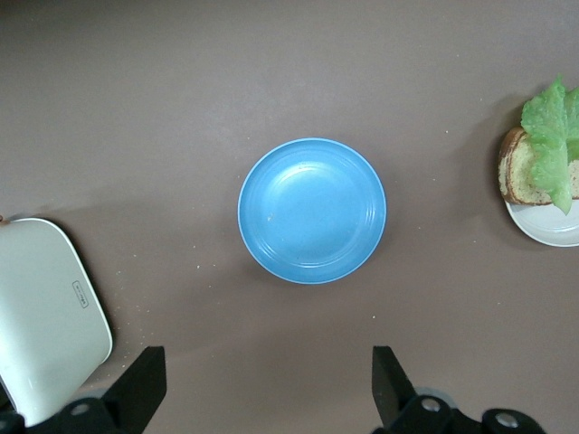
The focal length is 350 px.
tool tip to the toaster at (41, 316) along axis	21.7 cm
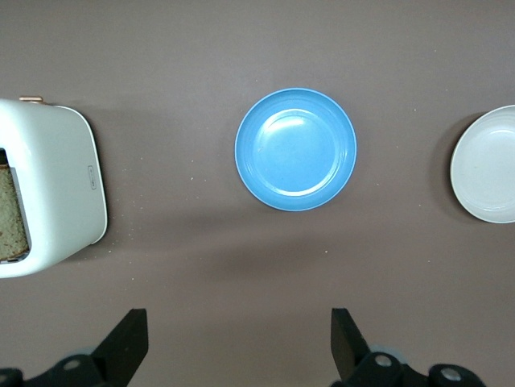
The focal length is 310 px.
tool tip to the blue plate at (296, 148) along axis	36.6 cm
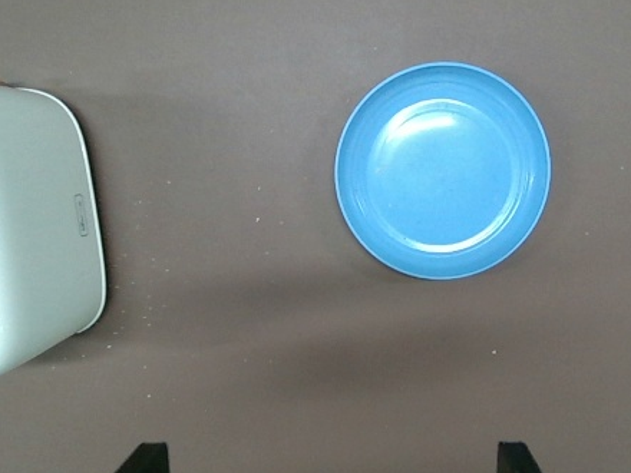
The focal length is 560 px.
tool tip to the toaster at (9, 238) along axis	23.1 cm
